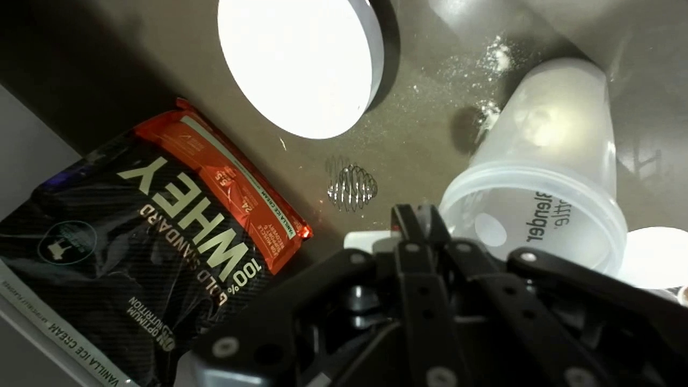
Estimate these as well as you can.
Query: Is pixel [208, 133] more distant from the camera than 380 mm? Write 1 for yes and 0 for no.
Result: 1
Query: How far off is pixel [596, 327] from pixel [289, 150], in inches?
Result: about 17.2 in
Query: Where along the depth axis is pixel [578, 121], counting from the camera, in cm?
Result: about 22.3 cm
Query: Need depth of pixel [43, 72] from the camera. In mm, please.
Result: about 644 mm
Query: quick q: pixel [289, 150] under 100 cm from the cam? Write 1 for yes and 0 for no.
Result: 1
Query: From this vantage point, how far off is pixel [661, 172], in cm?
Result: about 31.9 cm
